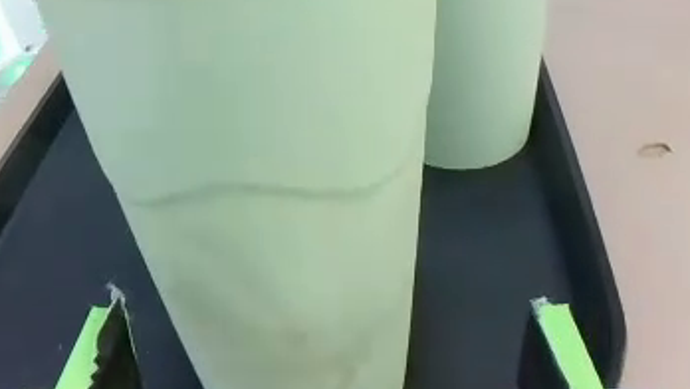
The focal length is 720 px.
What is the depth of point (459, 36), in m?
0.267
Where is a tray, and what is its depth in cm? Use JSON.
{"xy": [512, 237], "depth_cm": 27.2}
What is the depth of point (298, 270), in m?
0.148
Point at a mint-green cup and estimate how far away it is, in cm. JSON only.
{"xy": [238, 22], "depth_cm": 10.9}
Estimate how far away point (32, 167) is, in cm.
33.9
